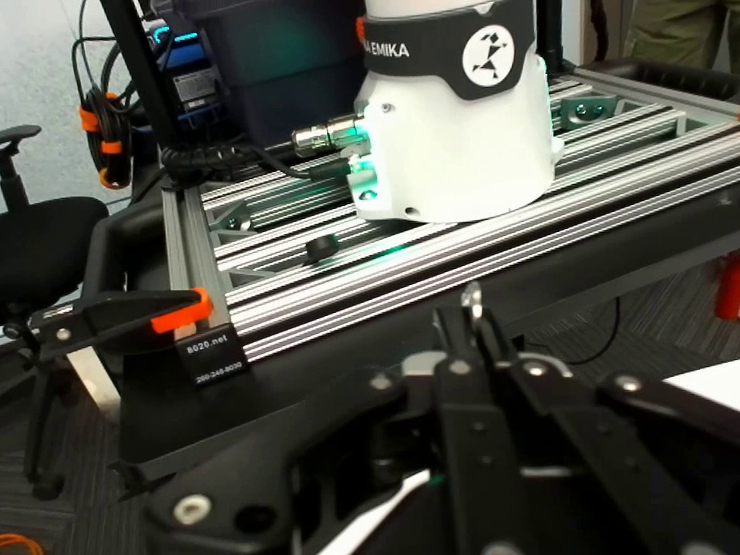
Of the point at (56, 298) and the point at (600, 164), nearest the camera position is the point at (600, 164).
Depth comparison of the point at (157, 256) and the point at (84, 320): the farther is the point at (157, 256).
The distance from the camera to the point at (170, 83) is seventy-three centimetres.
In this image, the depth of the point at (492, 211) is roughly forty-one centimetres.
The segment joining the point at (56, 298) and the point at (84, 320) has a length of one hundred seventeen centimetres.
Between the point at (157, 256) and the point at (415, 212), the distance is twenty-seven centimetres.
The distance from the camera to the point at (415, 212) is forty-three centimetres.
